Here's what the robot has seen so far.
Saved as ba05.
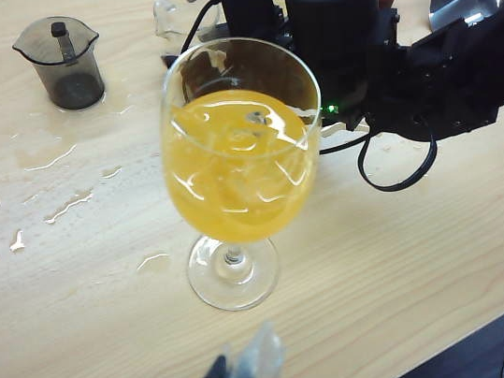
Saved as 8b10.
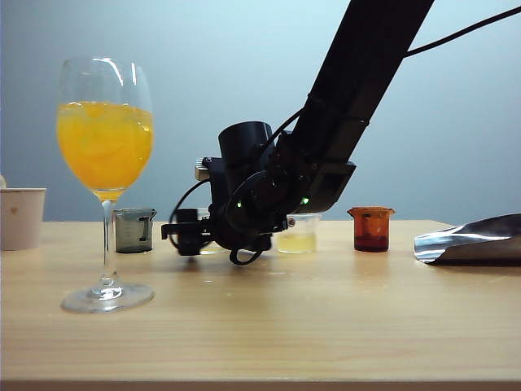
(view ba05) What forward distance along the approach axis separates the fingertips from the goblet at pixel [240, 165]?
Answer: roughly 9.0 centimetres
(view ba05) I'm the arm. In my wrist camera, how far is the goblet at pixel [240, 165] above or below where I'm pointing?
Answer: 1.1 centimetres up
